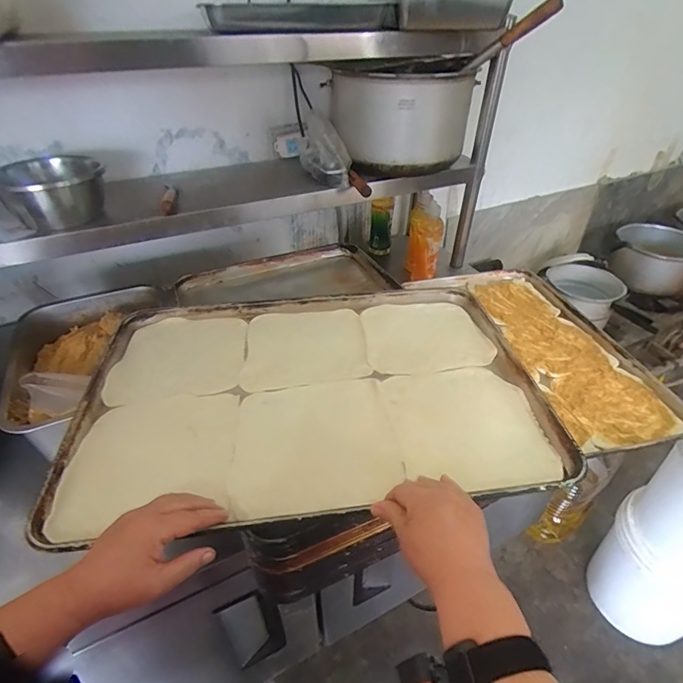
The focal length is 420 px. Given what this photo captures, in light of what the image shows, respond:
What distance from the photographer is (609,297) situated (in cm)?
163.1

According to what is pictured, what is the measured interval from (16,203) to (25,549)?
558 mm

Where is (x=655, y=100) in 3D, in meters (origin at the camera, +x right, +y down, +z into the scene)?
(1.289, -0.986, 1.735)

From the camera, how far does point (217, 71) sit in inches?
35.21

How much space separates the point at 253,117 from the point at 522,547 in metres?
1.53

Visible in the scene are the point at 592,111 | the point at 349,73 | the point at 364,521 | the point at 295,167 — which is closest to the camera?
the point at 364,521

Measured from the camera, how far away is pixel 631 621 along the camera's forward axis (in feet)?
3.83

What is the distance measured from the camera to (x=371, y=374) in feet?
2.06

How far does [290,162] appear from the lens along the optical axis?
43.76 inches

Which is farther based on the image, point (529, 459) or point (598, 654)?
point (598, 654)

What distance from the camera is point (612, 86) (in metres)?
1.57

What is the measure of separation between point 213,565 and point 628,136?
2.18m

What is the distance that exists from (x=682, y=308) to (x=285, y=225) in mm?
1729

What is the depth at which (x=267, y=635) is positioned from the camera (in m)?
0.87

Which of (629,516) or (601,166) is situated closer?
(629,516)

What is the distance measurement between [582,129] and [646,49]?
310 millimetres

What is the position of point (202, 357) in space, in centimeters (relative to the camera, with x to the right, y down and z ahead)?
(-21.1, 2.4, 64.7)

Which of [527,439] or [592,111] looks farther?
[592,111]

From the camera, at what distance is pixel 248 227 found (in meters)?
1.19

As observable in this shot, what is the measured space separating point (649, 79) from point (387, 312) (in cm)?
173.3

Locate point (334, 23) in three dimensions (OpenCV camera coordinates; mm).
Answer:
(-16, -700, 933)

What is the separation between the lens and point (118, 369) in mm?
624

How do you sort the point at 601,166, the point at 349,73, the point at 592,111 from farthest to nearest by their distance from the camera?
1. the point at 601,166
2. the point at 592,111
3. the point at 349,73
